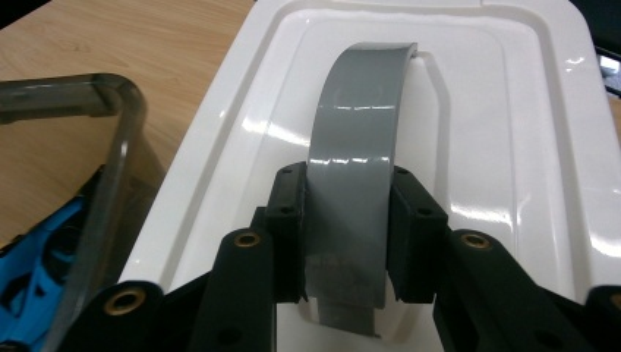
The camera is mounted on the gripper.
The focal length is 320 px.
If I'm looking through this camera, how far away is the spot at pixel (x=227, y=276), in inches?
2.4 inches
What distance separates the spot at pixel (x=31, y=28) from the camera, in inches?
18.0 inches
Can you tell how far the spot at pixel (x=69, y=187) is from the camera, in inches?
12.0 inches
Tell me how much more distant the spot at pixel (x=144, y=28) is than the spot at pixel (x=175, y=137). (Unit: inches)
4.4 inches
